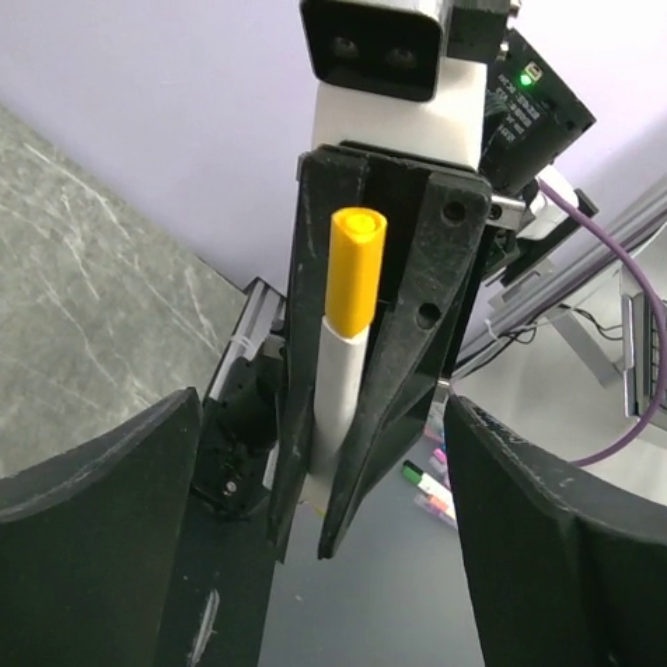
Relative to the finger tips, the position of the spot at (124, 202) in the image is higher.
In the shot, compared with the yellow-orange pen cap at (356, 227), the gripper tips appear lower.
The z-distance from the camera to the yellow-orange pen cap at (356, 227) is 12 centimetres.
